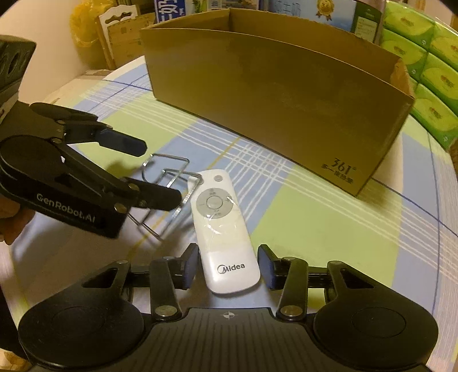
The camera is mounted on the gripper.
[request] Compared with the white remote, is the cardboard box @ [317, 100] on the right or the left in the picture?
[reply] Right
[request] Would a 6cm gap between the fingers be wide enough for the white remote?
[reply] Yep
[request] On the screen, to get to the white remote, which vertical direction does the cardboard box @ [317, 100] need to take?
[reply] Down
